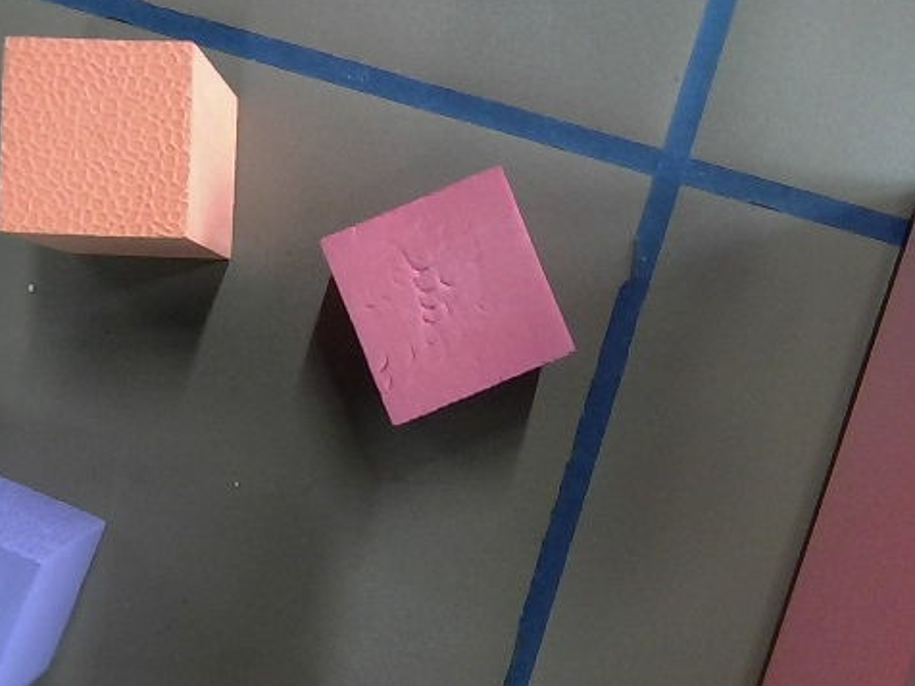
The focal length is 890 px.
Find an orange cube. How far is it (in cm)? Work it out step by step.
Position in the image: (116, 129)
Endpoints: (1, 142), (233, 151)
Apparent span = √((233 − 1)² + (151 − 142)²) = 232 px
True span ≈ 7.6 cm
Depth = focal length × true span / apparent span = 890 × 7.6 / 232 = 29.2 cm
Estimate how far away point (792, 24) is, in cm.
32.0
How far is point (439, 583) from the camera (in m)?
0.33
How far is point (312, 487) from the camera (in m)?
0.33
